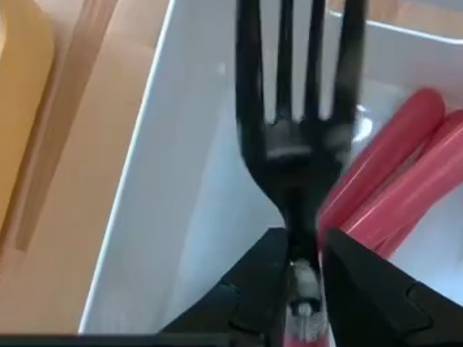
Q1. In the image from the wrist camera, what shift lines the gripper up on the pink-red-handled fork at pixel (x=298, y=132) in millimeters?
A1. 3 left, then 29 up

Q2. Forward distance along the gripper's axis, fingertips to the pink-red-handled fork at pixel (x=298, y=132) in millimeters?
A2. 6

